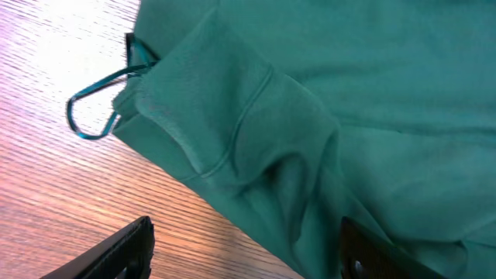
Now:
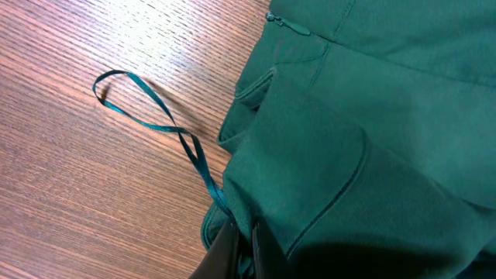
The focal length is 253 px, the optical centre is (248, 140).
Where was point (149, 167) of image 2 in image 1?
[21, 227]
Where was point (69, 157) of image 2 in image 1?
out of view
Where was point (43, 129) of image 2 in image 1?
out of view
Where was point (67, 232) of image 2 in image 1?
out of view
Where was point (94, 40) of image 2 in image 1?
out of view
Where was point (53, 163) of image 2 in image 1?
out of view
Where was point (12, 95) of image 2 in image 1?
out of view
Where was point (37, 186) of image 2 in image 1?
out of view
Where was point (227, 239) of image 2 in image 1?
on the gripper
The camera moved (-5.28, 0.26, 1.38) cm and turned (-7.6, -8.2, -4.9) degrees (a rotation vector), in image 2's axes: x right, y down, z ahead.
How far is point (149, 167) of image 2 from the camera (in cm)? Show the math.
Match in image 1: (21, 227)
Lens distortion: small
Without the rotation = (21, 227) rotated by (7.6, 8.2, 4.9) degrees = (80, 168)
Parallax in x = 80 − 149 = -69 px
Pixels from centre = 80 − 248 = -168 px
Depth = (focal length × move right − pixels from centre × move ahead) ÷ parallax = (253 × (-5.28) − (-168) × 1.38) ÷ (-69) = (-1335.84 − (-231.84)) ÷ (-69) = -1104 ÷ (-69) = 16.0 cm
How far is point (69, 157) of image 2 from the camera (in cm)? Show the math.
Match in image 1: out of view, so can't triangulate
Depth ≈ 15.4 cm
